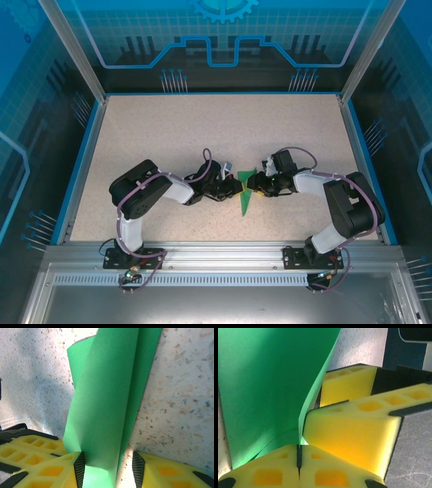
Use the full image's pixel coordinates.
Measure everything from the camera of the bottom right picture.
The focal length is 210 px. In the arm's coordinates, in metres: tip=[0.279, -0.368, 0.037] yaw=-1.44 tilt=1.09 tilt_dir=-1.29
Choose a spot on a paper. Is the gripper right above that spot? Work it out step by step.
Paper: pixel (270, 334)
Spot straight below the gripper: (260, 442)
Gap right in the picture ≈ 0.009 m
Gap up in the picture ≈ 0.052 m
Picture right, in the arm's axes = (cos(yaw), sin(yaw)) = (cos(-1.44), sin(-1.44)) = (0.130, -0.991)
Picture up, in the arm's axes = (-sin(yaw), cos(yaw)) = (0.991, 0.130)
Move = gap right · picture right + gap up · picture up = 0.009 · (0.130, -0.991) + 0.052 · (0.991, 0.130) = (0.053, -0.002) m
Target = tip + move = (0.279, -0.368) + (0.053, -0.002) = (0.332, -0.370) m
Length of the move = √(0.053² + (-0.002)²) = 0.053 m
Lined up (within 0.02 m)? 0.053 ≥ 0.02, so no
